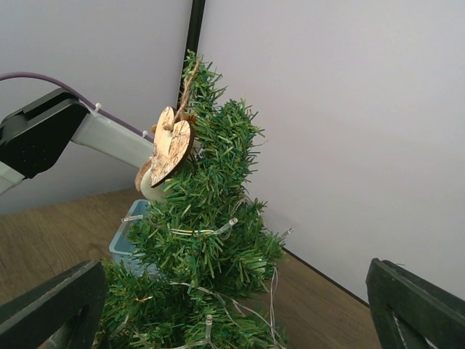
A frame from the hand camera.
In 3D, how far are the fingertips from the tree at (211,245)? Reply in plain English. approx 5.5 in
Which direction, left or right, aligns the end effector with the wooden heart at (173,141)? Reply in plain English. I'm going with left.
